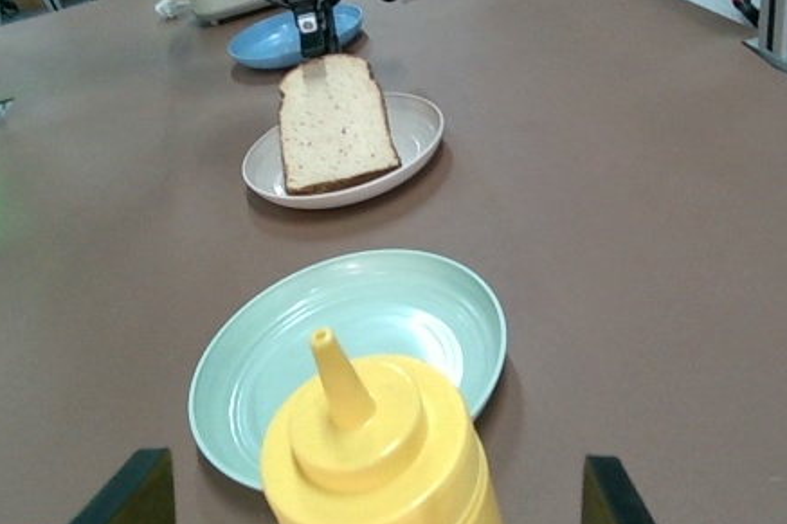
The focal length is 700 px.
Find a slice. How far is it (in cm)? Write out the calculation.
Location: (337, 141)
Edges: (281, 136), (384, 109)
Size in pixels = √((384 - 281)² + (136 - 109)²) = 106 px
Actual size ≈ 10.0 cm
Depth = focal length · actual size / size in pixels = 700 · 10.0 / 106 = 66.0 cm
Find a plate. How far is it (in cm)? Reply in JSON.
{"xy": [404, 303], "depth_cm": 47.6}
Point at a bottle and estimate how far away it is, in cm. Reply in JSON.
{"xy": [377, 476], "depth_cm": 17.1}
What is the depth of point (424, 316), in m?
0.464
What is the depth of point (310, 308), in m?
0.490
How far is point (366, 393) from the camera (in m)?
0.186
